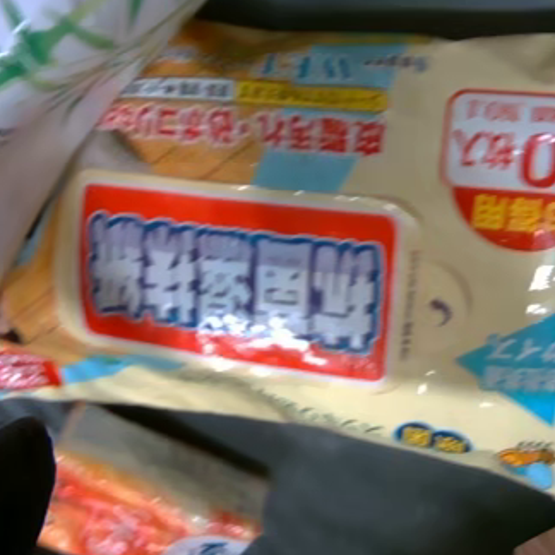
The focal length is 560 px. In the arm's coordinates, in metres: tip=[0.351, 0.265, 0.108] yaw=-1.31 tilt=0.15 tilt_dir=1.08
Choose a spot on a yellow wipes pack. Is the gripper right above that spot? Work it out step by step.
Yellow wipes pack: pixel (379, 269)
Where the gripper would land: (349, 336)
Gap right in the image ≈ 0.007 m
Gap up in the image ≈ 0.018 m
Image right, in the arm's axes = (cos(yaw), sin(yaw)) = (cos(-1.31), sin(-1.31)) = (0.258, -0.966)
Image up, in the arm's axes = (-sin(yaw), cos(yaw)) = (0.966, 0.258)
Move = gap right * image right + gap up * image up = 0.007 * (0.258, -0.966) + 0.018 * (0.966, 0.258) = (0.019, -0.002) m
New position = tip + move = (0.351, 0.265) + (0.019, -0.002) = (0.370, 0.263) m
Distance to move = sqrt(0.019^2 + (-0.002)^2) = 0.019 m
Lined up (within 0.02 m)? 0.019 < 0.02, so yes
